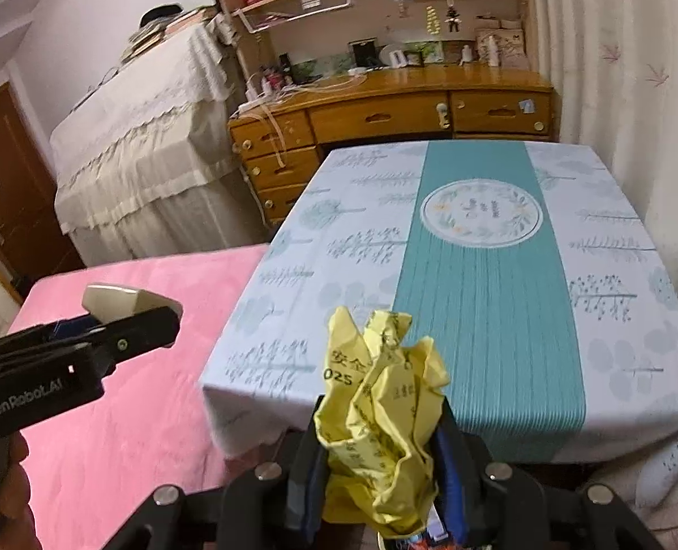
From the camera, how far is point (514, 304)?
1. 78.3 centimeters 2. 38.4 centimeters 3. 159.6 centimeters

2

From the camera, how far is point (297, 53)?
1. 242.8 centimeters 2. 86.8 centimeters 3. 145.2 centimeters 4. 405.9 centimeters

3

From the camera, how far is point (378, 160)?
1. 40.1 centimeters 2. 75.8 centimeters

2

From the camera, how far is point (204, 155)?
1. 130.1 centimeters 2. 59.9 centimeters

1

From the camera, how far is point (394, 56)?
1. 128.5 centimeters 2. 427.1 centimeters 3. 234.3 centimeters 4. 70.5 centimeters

1

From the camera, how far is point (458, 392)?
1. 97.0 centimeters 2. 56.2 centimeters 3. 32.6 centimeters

3

